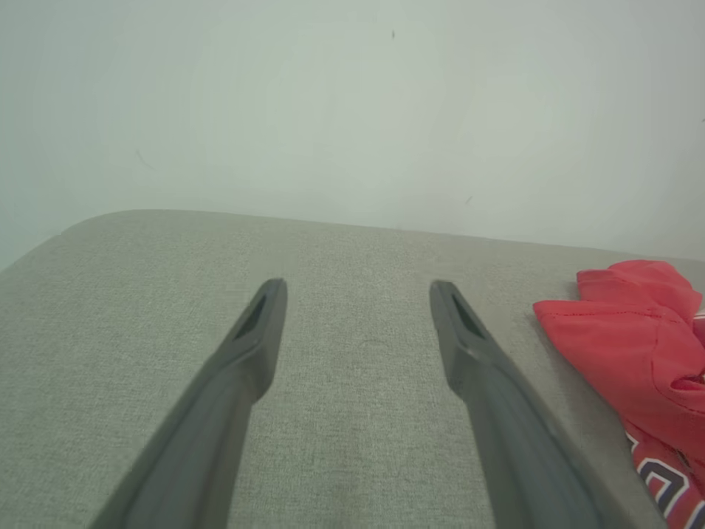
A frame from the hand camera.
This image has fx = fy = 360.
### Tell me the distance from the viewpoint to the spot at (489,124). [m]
The distance from the camera to the spot at (489,124) is 0.612 m.

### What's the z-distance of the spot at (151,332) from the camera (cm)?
The spot at (151,332) appears at a camera distance of 26.1 cm.

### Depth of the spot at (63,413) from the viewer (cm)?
The estimated depth of the spot at (63,413) from the camera is 20.0 cm.

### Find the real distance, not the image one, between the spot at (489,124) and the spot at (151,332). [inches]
The spot at (151,332) lies at a distance from the spot at (489,124) of about 23.4 in.

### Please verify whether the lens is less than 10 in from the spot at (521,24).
No.

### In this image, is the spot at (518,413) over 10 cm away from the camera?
No.

